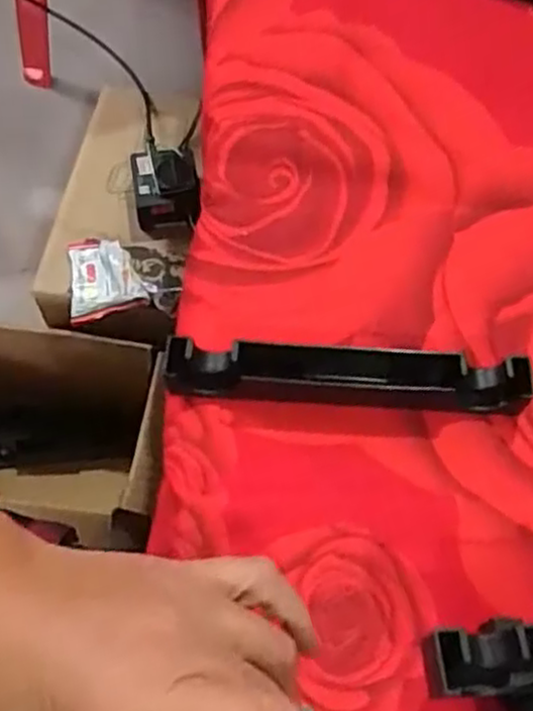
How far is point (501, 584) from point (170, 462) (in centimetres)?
18.1

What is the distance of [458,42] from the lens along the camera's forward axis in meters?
0.537

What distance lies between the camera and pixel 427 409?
41.0cm

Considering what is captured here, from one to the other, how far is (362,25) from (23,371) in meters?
0.545

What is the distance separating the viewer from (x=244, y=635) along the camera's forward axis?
0.266m

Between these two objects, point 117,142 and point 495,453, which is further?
point 117,142

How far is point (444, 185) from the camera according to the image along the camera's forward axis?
18.84 inches

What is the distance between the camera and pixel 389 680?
34.4 cm

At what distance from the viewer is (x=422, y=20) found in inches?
21.63

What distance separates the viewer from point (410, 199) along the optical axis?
475 millimetres

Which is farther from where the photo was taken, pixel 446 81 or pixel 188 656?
pixel 446 81

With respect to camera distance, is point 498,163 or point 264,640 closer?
point 264,640

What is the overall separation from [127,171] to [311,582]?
0.624m

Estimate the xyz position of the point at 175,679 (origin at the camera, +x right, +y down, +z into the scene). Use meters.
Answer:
(-0.028, 0.101, 0.235)

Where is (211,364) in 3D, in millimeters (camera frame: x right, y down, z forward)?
(-30, 5, 407)

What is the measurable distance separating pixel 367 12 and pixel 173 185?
0.321 metres

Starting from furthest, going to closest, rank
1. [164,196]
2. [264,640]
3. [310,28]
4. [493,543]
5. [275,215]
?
[164,196], [310,28], [275,215], [493,543], [264,640]

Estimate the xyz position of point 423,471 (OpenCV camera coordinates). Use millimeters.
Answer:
(84, 62, 393)

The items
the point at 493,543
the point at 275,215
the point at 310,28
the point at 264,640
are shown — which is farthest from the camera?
the point at 310,28

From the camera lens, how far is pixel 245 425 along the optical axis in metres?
0.408

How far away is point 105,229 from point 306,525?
0.553 metres

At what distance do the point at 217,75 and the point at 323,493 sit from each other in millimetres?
321

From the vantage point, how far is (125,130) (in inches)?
34.87
